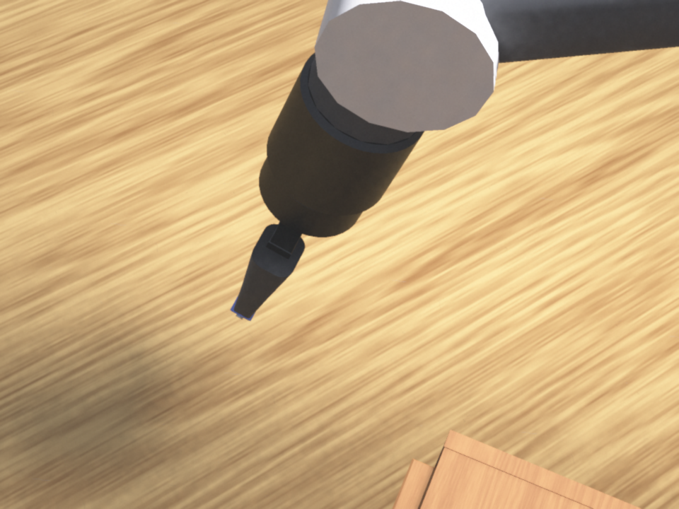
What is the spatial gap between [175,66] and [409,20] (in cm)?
58.8

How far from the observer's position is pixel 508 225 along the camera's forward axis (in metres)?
1.116

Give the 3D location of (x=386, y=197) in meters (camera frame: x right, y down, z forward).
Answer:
(0.037, -0.045, 1.115)

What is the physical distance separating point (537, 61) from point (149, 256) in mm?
396

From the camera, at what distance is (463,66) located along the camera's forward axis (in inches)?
24.33

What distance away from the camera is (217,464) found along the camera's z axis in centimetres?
96.2

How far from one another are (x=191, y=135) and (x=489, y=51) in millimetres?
546

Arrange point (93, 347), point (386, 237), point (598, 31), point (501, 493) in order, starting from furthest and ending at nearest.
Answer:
point (386, 237)
point (93, 347)
point (501, 493)
point (598, 31)

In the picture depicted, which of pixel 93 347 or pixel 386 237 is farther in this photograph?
pixel 386 237

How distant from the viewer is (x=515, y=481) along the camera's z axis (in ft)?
2.162

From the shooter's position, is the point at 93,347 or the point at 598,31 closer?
the point at 598,31

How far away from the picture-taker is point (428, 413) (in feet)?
3.305

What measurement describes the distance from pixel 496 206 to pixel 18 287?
0.378m

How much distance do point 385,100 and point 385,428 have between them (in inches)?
15.78

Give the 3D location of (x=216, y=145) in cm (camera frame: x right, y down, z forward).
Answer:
(-9.8, -8.6, 112.1)

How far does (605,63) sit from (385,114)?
0.629 m

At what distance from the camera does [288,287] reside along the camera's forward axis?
105.3 centimetres

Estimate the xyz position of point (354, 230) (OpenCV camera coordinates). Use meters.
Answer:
(0.012, -0.018, 1.092)

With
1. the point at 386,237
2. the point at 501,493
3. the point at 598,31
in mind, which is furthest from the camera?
the point at 386,237

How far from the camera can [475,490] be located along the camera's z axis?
0.653 m

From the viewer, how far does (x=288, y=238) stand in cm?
76.0

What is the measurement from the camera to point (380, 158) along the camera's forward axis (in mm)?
698
